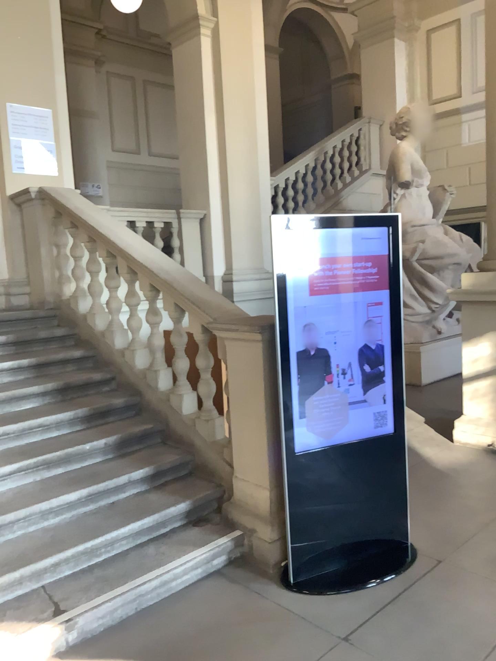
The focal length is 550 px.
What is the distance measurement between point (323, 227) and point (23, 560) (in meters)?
2.14

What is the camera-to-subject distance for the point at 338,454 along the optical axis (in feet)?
9.39

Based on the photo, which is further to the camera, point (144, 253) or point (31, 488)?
point (144, 253)

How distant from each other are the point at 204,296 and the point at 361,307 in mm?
964

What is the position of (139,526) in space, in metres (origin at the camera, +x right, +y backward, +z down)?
(-0.57, -2.93, 1.08)

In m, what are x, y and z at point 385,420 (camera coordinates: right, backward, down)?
(0.75, -3.00, 0.53)

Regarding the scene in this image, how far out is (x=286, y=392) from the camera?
274 cm

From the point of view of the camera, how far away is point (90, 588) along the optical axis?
2.53 meters

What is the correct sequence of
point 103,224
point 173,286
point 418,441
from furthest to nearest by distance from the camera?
point 418,441 → point 103,224 → point 173,286

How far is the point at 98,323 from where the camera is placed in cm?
439

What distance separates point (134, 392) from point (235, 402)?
1.25 meters

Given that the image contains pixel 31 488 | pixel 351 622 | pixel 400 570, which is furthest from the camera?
pixel 31 488

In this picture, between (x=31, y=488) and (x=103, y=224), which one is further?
(x=103, y=224)

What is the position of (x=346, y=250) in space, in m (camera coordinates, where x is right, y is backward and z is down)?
(0.51, -2.82, -0.37)

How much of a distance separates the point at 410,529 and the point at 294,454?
103 cm

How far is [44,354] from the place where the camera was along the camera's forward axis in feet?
13.9

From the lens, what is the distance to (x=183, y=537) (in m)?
2.99

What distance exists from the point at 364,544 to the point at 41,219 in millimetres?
3820

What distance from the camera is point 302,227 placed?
270 centimetres

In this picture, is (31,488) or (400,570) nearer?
(400,570)

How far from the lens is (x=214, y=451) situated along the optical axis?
3.41 metres

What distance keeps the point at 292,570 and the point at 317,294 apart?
4.43 feet

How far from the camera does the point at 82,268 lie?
15.0ft
